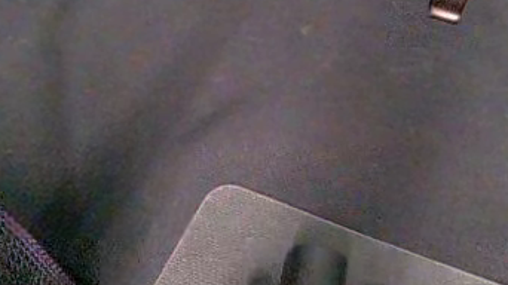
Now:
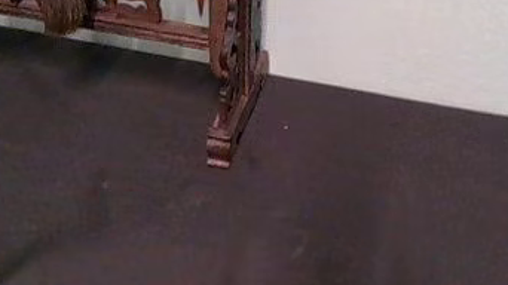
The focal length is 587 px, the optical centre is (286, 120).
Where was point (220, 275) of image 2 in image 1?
[463, 168]
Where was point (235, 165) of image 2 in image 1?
[468, 20]
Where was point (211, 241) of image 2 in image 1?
[447, 121]
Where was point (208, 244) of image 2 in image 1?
[443, 124]
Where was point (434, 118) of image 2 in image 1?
out of view
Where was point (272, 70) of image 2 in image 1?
out of view
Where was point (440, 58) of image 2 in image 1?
out of view
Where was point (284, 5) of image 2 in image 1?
out of view
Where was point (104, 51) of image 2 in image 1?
out of view
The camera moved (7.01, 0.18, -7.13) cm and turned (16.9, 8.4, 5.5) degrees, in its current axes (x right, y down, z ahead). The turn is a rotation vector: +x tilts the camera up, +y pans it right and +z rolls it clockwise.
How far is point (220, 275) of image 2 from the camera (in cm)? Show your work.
Match in image 1: (463, 168)
Lens distortion: small
Without the rotation = (463, 168) rotated by (-16.9, -8.4, -5.5) degrees = (393, 333)
Parallax in x = 393 - 220 = 173 px
Pixels from centre = 393 - 286 = 107 px
Depth = (focal length * move right - pixels from centre * move ahead) / parallax = (587 * 7.01 - 107 * (-7.13)) / 173 = (4114.87 - (-762.91)) / 173 = 4877.78 / 173 = 28.2 cm
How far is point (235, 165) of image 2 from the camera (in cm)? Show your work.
Match in image 1: (468, 20)
Lens distortion: small
Without the rotation = (468, 20) rotated by (-16.9, -8.4, -5.5) degrees = (374, 183)
Parallax in x = 374 - 235 = 139 px
Pixels from centre = 374 - 286 = 88 px
Depth = (focal length * move right - pixels from centre * move ahead) / parallax = (587 * 7.01 - 88 * (-7.13)) / 139 = (4114.87 - (-627.44)) / 139 = 4742.31 / 139 = 34.1 cm
